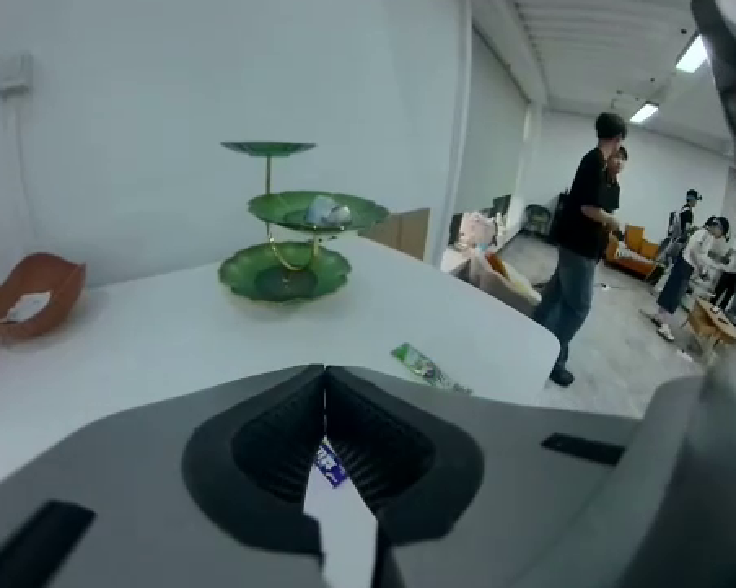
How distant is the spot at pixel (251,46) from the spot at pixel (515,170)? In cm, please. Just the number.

441.5

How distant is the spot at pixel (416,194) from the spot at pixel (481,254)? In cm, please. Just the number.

138.4

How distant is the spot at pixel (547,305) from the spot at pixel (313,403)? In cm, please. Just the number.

225.5

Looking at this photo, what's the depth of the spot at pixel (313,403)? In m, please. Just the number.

0.101

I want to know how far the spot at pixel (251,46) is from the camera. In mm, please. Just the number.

389

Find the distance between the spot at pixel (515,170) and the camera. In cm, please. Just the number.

355.0

